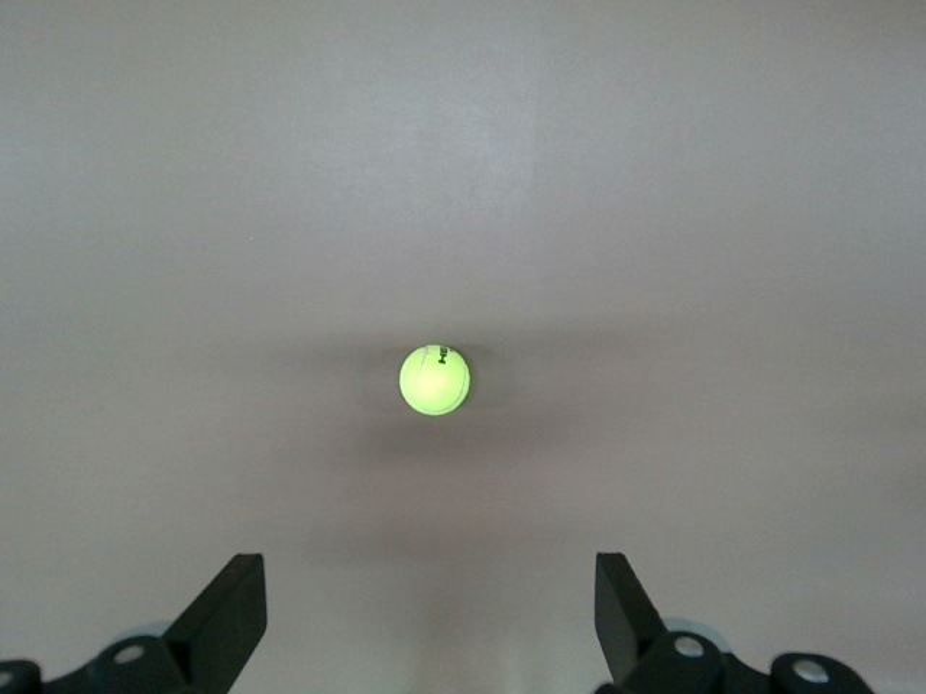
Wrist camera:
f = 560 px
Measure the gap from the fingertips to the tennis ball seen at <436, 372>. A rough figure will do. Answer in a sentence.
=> The gap between the jaw tips and the tennis ball seen at <436, 372> is about 334 millimetres.
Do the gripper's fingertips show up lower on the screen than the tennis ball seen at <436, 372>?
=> Yes.
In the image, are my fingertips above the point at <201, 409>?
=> No.
